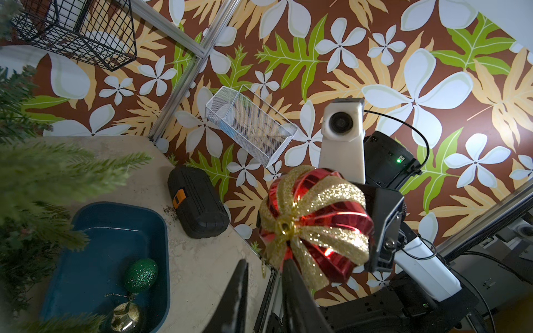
Question: How wide does the black case near (202,215) measure? Use centimeters.
Answer: The real width of the black case near (202,215) is roughly 14.3 cm.

Question: how long the black case near (202,215) is? Use centimeters.
Answer: The actual length of the black case near (202,215) is close to 25.4 cm.

Question: Ranking the green ornament near (141,273) and the black case near (202,215) by distance from the camera, which comes out farther?
Answer: Of the pair the green ornament near (141,273) and the black case near (202,215), the one farther out is the black case.

